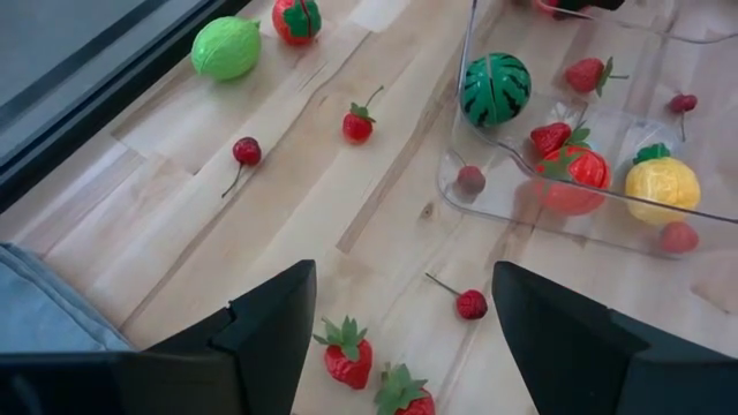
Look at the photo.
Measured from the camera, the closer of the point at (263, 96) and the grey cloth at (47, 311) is the grey cloth at (47, 311).
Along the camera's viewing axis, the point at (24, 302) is 24.2cm out.
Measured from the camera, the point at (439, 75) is 37.5cm away.
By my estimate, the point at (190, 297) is 26.9cm from the camera.
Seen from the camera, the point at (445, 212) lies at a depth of 31.3cm.
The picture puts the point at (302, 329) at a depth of 9.1cm.
